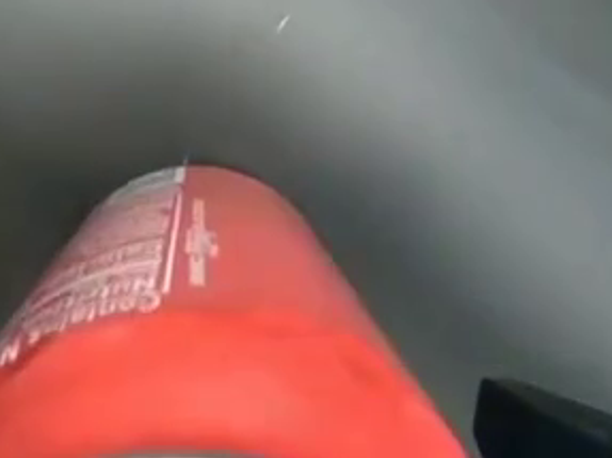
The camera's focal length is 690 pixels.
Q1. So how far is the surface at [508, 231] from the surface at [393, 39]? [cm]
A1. Roughly 5.4 centimeters in a straight line.

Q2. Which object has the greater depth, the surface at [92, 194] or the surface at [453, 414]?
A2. The surface at [453, 414] is further.

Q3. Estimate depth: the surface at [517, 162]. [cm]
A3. 17.5 centimeters.

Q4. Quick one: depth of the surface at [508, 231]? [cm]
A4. Looks like 17.8 centimeters.

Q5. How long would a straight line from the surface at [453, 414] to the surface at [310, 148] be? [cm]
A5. Roughly 8.0 centimeters.

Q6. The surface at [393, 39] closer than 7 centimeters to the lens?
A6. No

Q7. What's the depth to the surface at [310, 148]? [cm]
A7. About 16.7 centimeters from the camera.

